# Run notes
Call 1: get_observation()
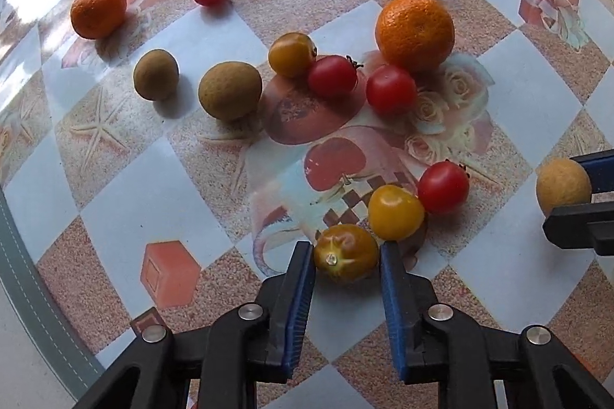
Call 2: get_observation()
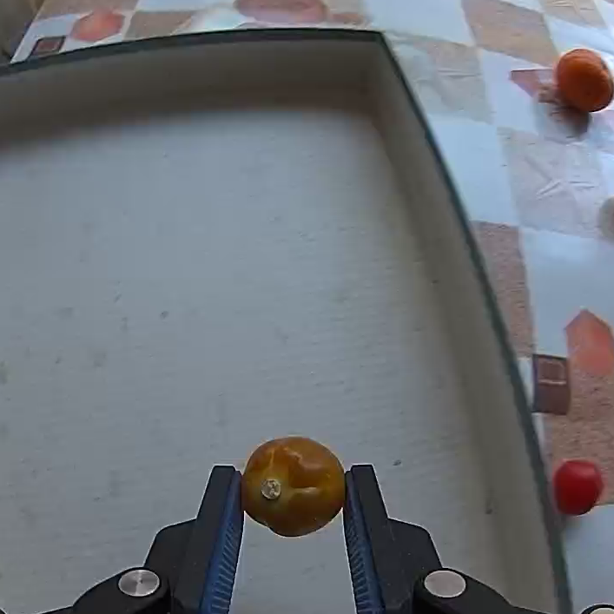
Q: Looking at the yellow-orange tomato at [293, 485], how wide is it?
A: approx. 0.022 metres
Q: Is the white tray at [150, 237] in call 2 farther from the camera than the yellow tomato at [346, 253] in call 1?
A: yes
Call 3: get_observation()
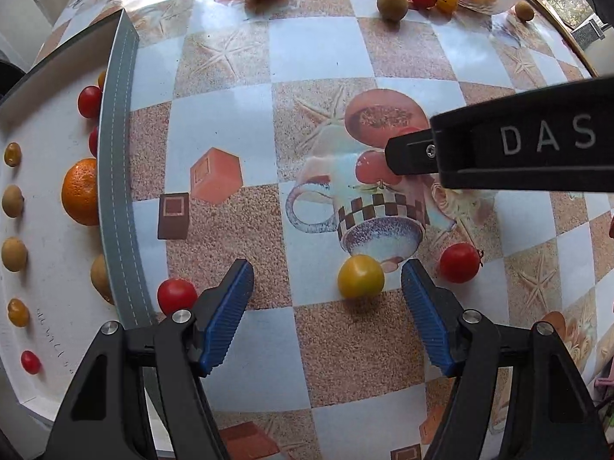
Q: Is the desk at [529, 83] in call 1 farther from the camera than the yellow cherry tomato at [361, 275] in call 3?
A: yes
